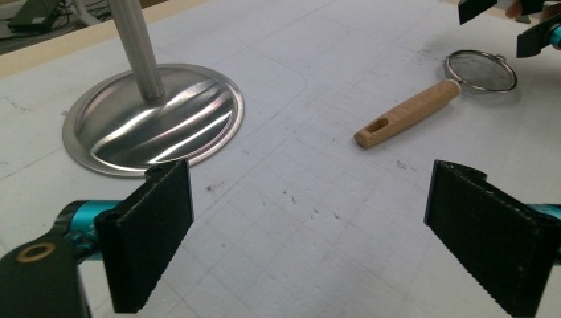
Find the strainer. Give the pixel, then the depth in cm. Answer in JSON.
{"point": [409, 115], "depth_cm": 24.0}
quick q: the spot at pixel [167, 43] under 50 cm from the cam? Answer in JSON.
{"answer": true}
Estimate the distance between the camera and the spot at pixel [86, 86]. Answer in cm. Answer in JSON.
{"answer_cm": 27.2}
